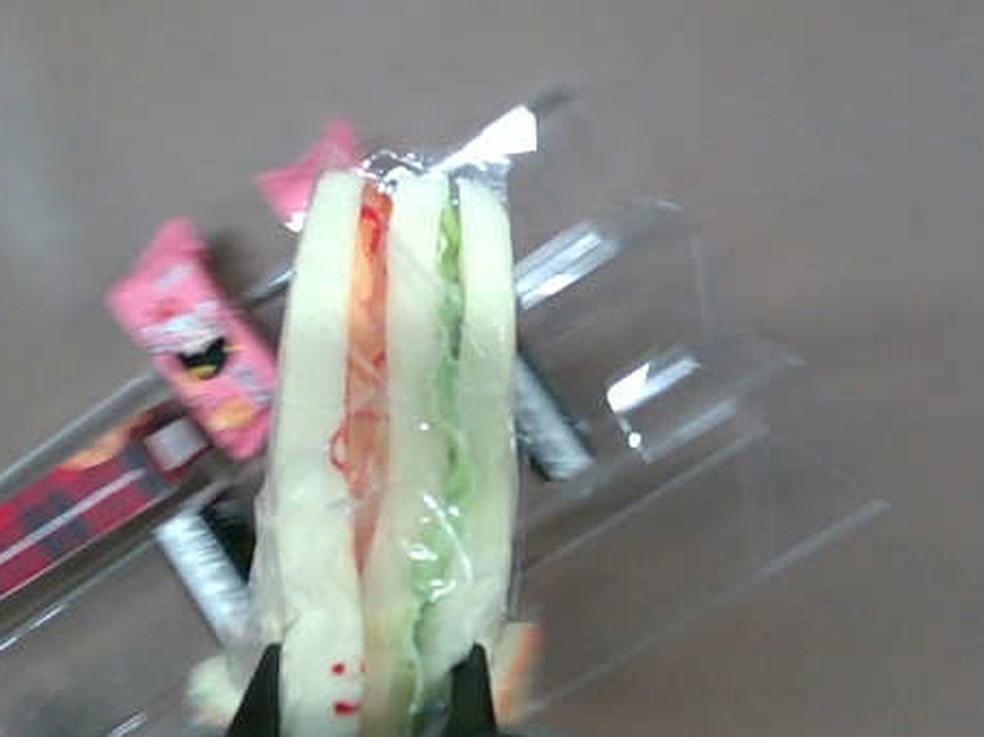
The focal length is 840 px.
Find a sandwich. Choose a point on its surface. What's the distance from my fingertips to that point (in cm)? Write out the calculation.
Where the fingertips would meet: at (381, 682), depth ~ 15.5 cm
Sandwich: at (388, 498), depth ~ 15.3 cm
Ahead = object depth - fingertip depth = 15.3 - 15.5 = -0.2 cm
Right of the fingertips ~ 0.1 cm
Down from the fingertips ~ -3.5 cm
Distance = sqrt(ahead**2 + right**2 + down**2) = sqrt((-0.2)**2 + 0.1**2 + (-3.5)**2) = 3.5 cm
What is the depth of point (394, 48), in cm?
47.9
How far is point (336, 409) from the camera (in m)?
0.16
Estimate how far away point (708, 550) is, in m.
0.51
